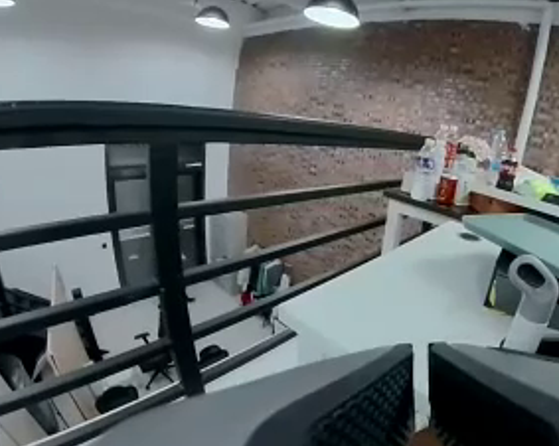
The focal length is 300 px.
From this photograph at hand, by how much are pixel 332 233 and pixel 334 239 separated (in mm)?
30

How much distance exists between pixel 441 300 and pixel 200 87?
19.774ft

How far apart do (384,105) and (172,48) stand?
12.690ft

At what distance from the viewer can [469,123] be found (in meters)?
2.61

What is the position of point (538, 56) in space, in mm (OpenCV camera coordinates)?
(2234, -1612, 1781)

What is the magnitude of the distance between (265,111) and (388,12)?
2743mm

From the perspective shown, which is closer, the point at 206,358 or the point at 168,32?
the point at 206,358

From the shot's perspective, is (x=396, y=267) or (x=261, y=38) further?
(x=261, y=38)

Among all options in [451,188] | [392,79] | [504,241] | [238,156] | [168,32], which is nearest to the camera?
[504,241]

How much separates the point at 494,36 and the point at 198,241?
18.772 ft

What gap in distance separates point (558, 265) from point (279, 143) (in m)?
0.72

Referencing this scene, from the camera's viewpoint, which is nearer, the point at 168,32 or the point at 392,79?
the point at 392,79

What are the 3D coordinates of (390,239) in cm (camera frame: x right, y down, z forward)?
(42.4, 7.1, 112.4)

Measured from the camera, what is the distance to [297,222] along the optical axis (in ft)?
15.97

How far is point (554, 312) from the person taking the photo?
0.28 m

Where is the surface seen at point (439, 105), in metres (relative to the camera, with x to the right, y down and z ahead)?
(1.700, -1.354, 2.851)

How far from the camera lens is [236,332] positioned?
466.0 cm

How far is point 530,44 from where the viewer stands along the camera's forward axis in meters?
1.91

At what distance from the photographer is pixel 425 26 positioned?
281.9cm

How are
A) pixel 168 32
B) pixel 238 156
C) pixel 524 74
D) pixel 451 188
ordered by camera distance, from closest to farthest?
pixel 451 188 → pixel 524 74 → pixel 168 32 → pixel 238 156

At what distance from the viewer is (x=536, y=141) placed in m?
2.03

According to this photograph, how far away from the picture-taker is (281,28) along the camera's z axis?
471.6 cm

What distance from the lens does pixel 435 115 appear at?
2.91 metres
